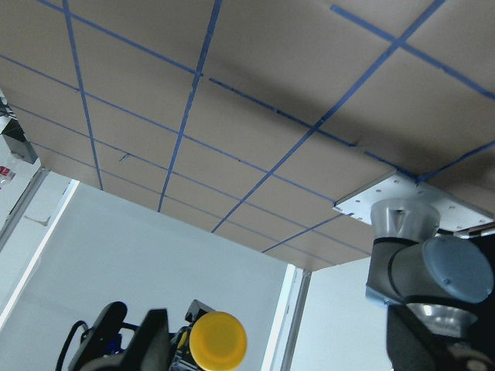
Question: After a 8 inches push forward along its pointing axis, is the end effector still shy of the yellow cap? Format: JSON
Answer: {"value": false}

